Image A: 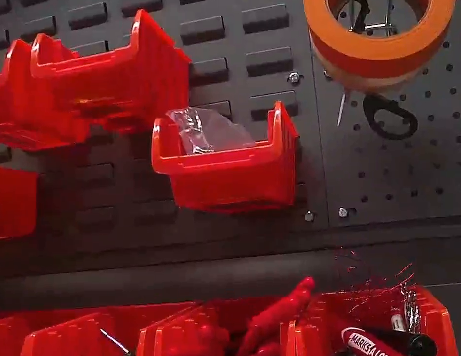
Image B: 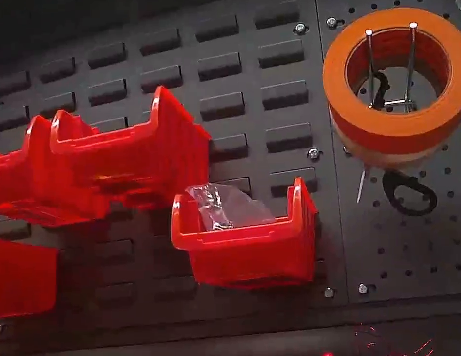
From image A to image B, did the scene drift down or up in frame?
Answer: Down.
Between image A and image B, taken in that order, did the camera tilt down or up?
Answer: Up.
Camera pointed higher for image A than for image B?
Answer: No.
